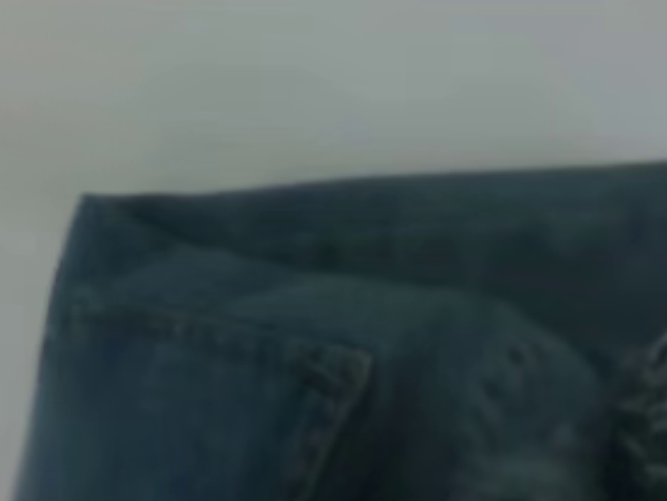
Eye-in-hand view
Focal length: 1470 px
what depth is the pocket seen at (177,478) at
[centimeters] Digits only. 39.6
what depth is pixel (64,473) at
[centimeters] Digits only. 42.0
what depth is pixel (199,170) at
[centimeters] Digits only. 45.9
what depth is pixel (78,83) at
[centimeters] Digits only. 49.3
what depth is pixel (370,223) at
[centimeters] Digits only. 41.6
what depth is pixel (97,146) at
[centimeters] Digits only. 48.2
